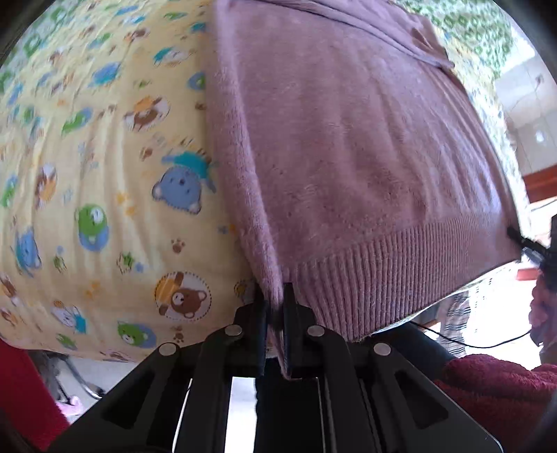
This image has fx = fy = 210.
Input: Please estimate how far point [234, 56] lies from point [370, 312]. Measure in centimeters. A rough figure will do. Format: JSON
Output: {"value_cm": 21}
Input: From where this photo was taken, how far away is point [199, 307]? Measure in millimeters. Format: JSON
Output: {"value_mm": 107}
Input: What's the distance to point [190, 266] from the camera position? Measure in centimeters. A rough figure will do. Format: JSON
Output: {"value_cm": 11}
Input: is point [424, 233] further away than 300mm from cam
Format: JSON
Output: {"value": false}
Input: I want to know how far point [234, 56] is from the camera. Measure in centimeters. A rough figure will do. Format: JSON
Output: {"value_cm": 12}
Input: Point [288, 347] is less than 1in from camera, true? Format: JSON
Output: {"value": false}
